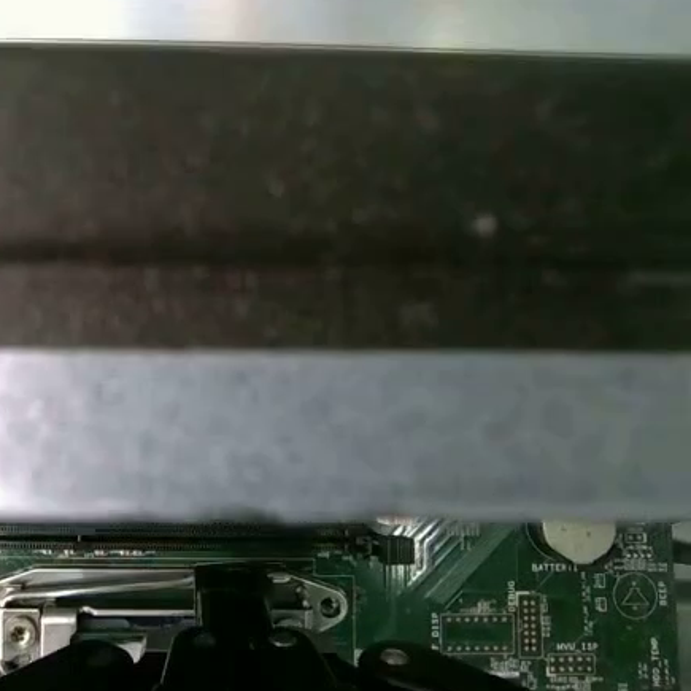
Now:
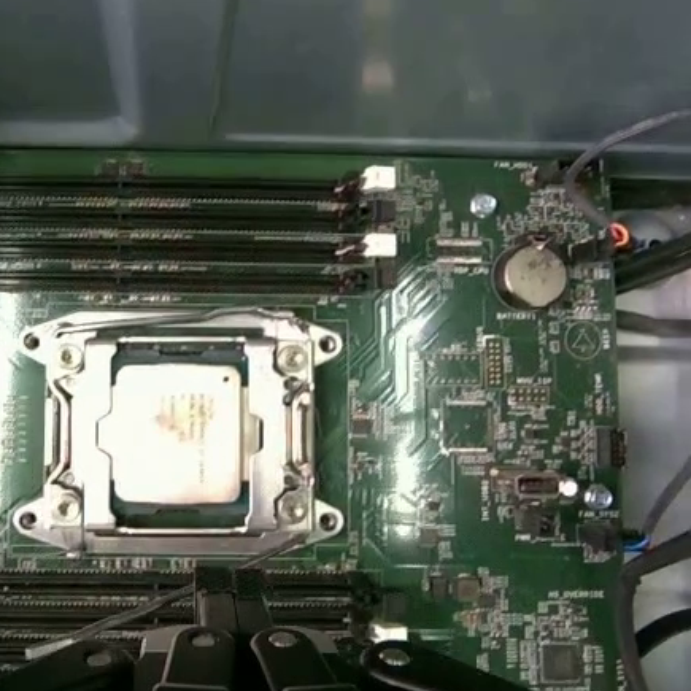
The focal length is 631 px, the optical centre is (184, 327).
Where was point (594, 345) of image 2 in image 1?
[649, 601]
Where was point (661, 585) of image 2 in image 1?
out of view
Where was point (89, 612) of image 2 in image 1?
out of view
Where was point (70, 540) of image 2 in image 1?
out of view
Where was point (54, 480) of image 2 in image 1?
out of view
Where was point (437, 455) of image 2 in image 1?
out of view
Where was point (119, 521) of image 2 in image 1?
out of view
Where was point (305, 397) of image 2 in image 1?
hidden
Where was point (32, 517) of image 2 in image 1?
out of view
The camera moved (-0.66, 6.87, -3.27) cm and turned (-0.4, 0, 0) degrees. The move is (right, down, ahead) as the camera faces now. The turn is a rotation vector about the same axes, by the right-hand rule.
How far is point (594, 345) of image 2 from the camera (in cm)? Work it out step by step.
Same point in image 1: (649, 601)
Lens distortion: too large to triangulate
Estimated depth ≈ 20.4 cm
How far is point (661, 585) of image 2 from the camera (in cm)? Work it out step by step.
Same point in image 1: out of view, so can't triangulate
Estimated depth ≈ 21.3 cm
